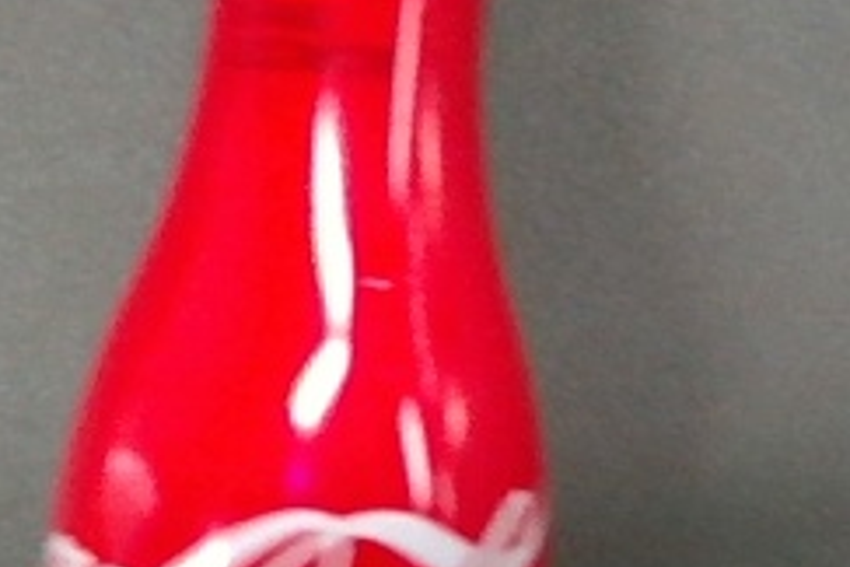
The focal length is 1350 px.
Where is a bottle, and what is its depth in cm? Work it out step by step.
Position in the image: (299, 512)
Opposite edges: (85, 406), (533, 406)
Apparent size = 533 - 85 = 448 px
Actual size: about 4.3 cm
Distance from the camera = focal length * actual size / apparent size = 1350 * 4.3 / 448 = 13.0 cm
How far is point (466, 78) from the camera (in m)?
0.13
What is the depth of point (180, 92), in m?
0.16
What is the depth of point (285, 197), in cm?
12.4
